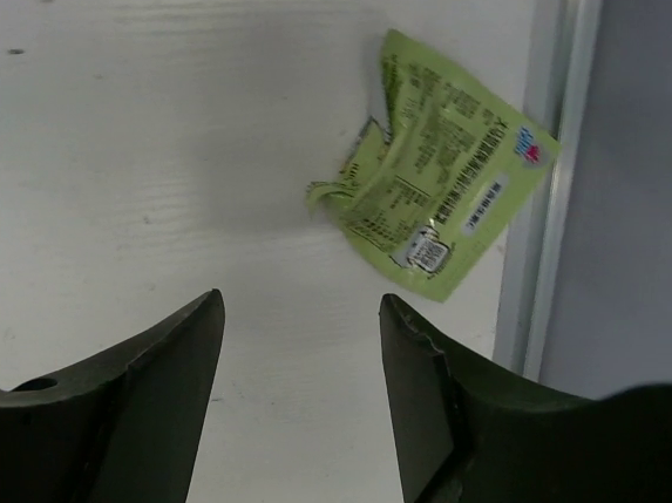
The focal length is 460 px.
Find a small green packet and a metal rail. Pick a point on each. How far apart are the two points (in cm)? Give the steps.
Small green packet: at (443, 181), depth ≈ 19.4 cm
Metal rail: at (579, 81), depth ≈ 19.0 cm
Offset across the image ≈ 7.0 cm
Depth offset = 19.4 - 19.0 = 0.4 cm
Distance = sqrt(offset across the image^2 + depth offset^2) = sqrt(7.0^2 + 0.4^2) = 7.0 cm
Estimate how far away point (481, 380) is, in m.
0.078
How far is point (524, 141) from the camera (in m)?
0.196
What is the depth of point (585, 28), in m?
0.181
